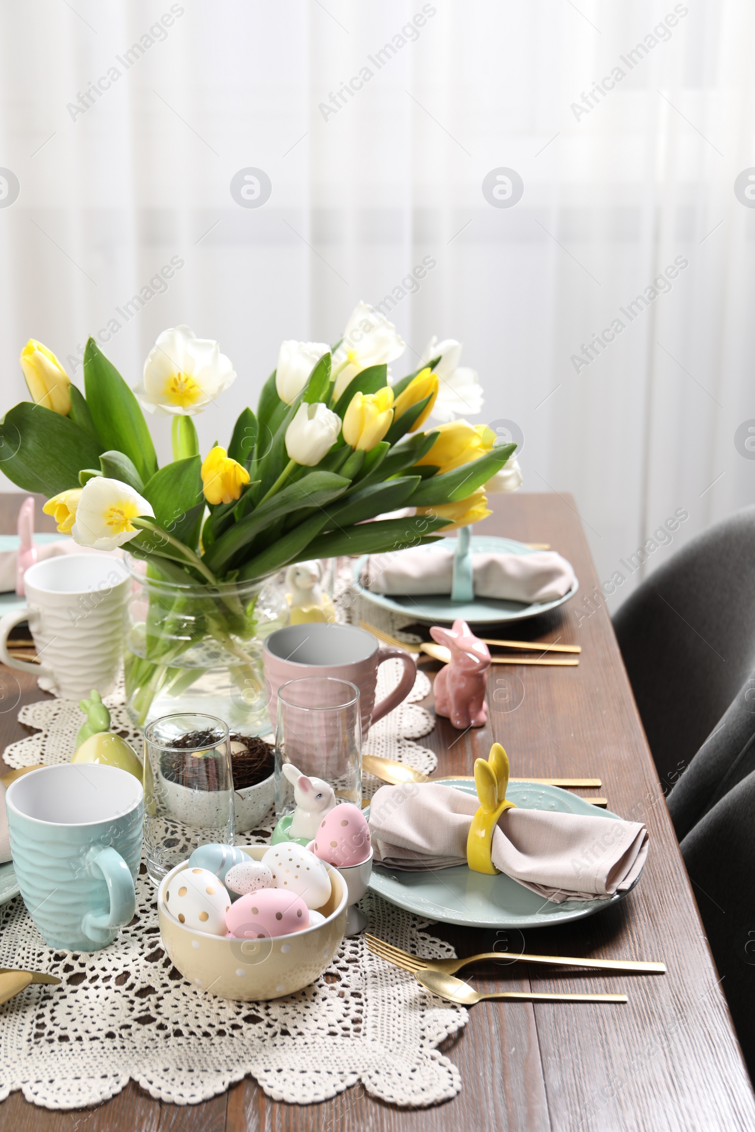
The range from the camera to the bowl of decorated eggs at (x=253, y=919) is 100.7 cm.
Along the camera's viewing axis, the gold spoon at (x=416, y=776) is 131.5 cm out.
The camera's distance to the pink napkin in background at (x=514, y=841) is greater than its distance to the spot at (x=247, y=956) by 17.5 cm.
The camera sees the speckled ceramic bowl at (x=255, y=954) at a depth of 101.1 cm.
